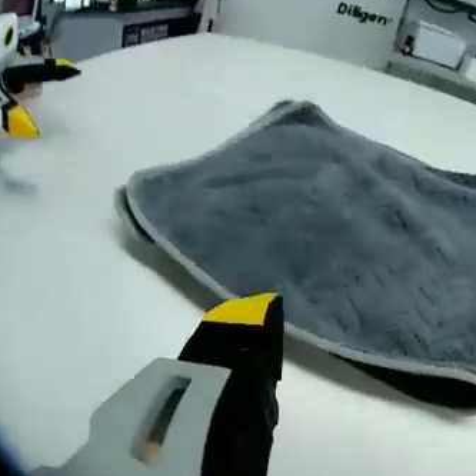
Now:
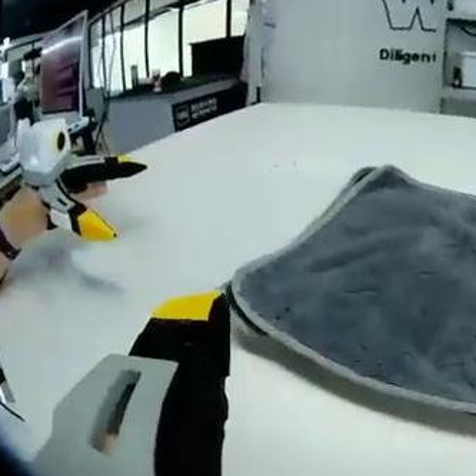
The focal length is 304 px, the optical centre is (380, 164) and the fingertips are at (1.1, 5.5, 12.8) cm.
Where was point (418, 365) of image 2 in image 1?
[289, 294]
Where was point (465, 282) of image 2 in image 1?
[356, 223]
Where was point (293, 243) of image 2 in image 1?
[197, 159]
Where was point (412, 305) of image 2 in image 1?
[297, 235]
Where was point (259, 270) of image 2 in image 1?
[157, 178]
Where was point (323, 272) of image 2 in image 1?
[217, 189]
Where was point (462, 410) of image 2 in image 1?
[327, 350]
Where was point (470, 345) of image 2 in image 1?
[348, 285]
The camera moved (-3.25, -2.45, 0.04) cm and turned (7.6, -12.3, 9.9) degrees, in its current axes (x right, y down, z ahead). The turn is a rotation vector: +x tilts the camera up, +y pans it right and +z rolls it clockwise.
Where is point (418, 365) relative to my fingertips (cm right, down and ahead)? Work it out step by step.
In image 1: (289, 294)
Lens distortion: too large to triangulate
Estimated depth ≈ 18.9 cm
Right of the camera ≈ 2.8 cm
Down from the camera ≈ 15.0 cm
From the fingertips = (right, down, depth) − fingertips = (2.8, 15.0, 18.9) − (1.1, 5.5, 12.8) = (1.7, 9.5, 6.1) cm
Between the fingers? no
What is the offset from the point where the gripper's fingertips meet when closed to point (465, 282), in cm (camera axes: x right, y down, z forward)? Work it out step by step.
In image 1: (356, 223)
Lens distortion: too large to triangulate
Estimated depth ≈ 27.3 cm
Right of the camera ≈ 8.2 cm
Down from the camera ≈ 11.5 cm
From the fingertips = (right, down, depth) − fingertips = (8.2, 11.5, 27.3) − (1.1, 5.5, 12.8) = (7.1, 6.0, 14.5) cm
Between the fingers? no
